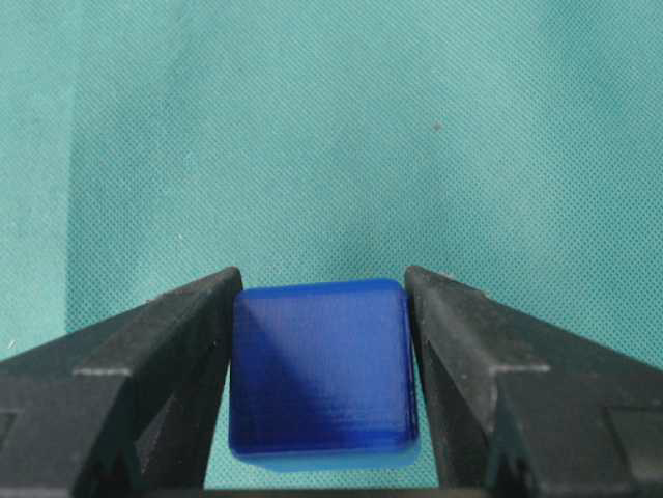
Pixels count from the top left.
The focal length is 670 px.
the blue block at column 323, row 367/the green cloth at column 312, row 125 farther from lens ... The green cloth
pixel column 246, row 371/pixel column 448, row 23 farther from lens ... Pixel column 448, row 23
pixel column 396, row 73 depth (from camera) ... 22.4cm
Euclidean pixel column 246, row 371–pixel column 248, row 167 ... 9.9cm
